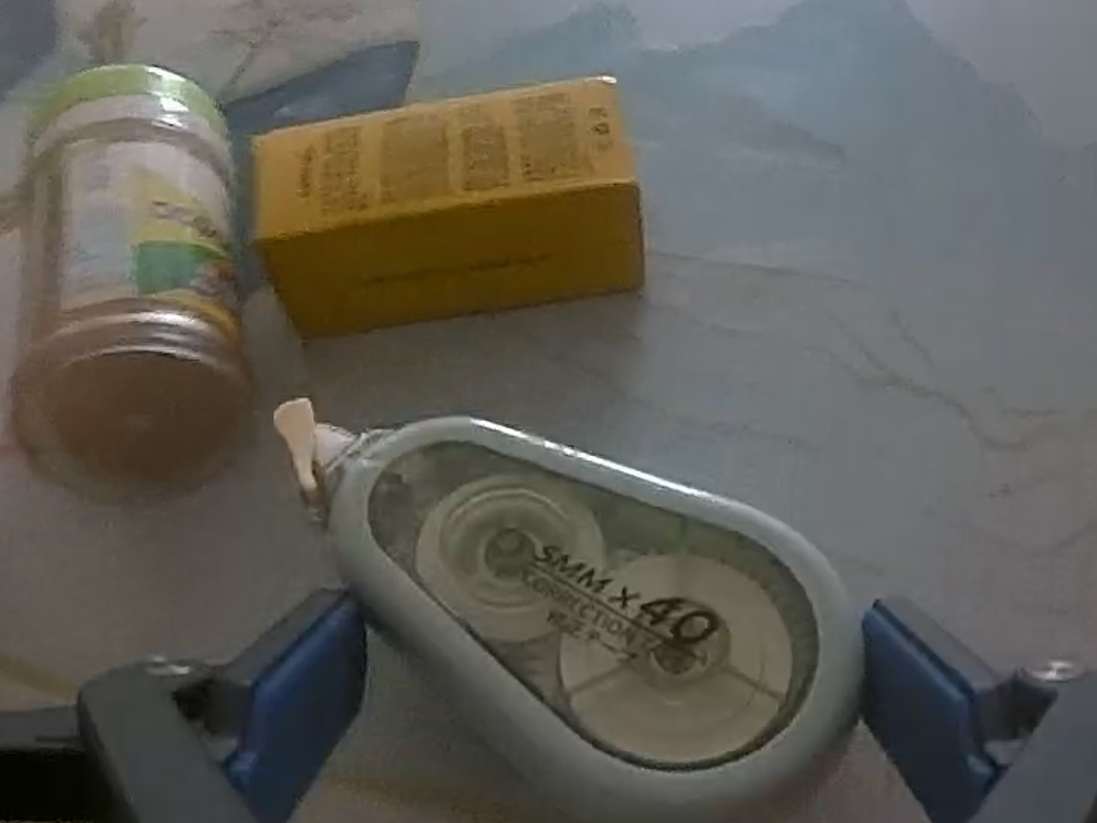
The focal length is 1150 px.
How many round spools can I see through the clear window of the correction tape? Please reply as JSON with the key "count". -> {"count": 2}
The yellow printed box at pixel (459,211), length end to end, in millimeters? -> 69
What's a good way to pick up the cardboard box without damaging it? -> Grip it gently across its two long sides so the cardboard doesn't get crushed.
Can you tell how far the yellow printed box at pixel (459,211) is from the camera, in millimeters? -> 197
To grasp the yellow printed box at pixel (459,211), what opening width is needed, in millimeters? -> 41
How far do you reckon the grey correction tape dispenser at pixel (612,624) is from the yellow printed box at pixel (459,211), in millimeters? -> 89
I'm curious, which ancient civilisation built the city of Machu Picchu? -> Machu Picchu was built by the Inca.
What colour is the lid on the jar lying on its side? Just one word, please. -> Green
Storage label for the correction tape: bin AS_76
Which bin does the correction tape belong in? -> The correction tape belongs in bin AS_76.
